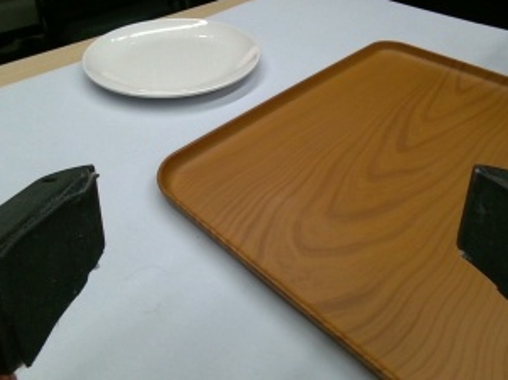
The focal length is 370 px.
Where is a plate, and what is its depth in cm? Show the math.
Position in the image: (169, 56)
Edges: (83, 58), (259, 58)
Size in the image = 259 - 83 = 176 px
True size ≈ 19.8 cm
Depth = focal length · true size / size in the image = 370 · 19.8 / 176 = 41.6 cm
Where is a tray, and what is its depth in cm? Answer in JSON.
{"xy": [323, 184], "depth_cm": 28.4}
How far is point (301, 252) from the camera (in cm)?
23.7
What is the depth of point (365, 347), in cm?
19.5
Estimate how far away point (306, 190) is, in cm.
27.9
